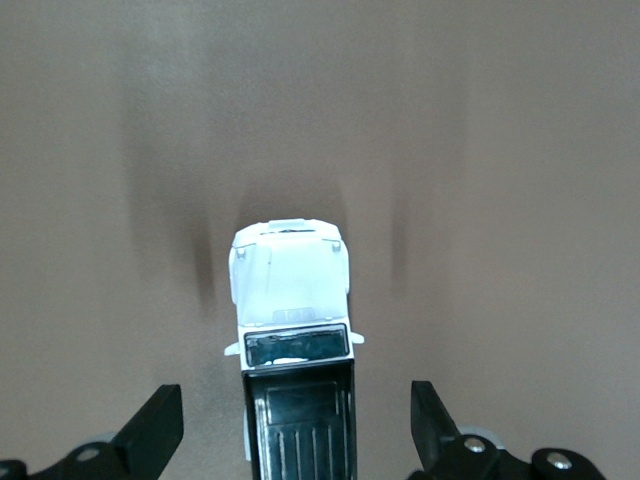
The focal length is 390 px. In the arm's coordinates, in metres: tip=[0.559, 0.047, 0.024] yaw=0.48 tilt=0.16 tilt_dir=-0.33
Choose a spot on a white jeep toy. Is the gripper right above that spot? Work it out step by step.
White jeep toy: pixel (293, 329)
Where the gripper would land: (298, 390)
Offset right in the image ~ -0.002 m
Offset up in the image ~ 0.029 m
Image right, in the arm's axes = (cos(yaw), sin(yaw)) = (cos(0.48), sin(0.48)) = (0.887, 0.462)
Image up, in the arm's axes = (-sin(yaw), cos(yaw)) = (-0.462, 0.887)
Move = offset right * image right + offset up * image up = -0.002 * (0.887, 0.462) + 0.029 * (-0.462, 0.887) = (-0.015, 0.025) m
New position = tip + move = (0.559, 0.047) + (-0.015, 0.025) = (0.544, 0.072) m
Length of the move = sqrt((-0.015)**2 + 0.025**2) = 0.029 m
Lined up (within 0.02 m)? 0.029 >= 0.02, so no
